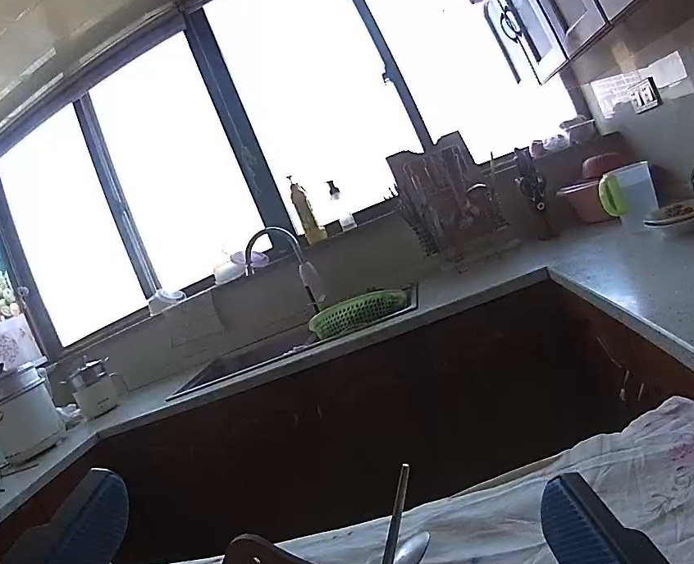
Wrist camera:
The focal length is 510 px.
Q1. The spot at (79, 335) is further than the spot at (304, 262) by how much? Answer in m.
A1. Depth difference is 0.40 m.

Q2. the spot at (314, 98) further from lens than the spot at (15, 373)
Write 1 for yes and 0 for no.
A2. 1

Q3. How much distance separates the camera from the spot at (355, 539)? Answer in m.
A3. Roughly 0.47 m from the viewpoint.

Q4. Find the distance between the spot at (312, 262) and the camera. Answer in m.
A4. Somewhere near 1.76 m.

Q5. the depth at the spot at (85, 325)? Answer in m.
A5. Roughly 2.10 m from the viewpoint.

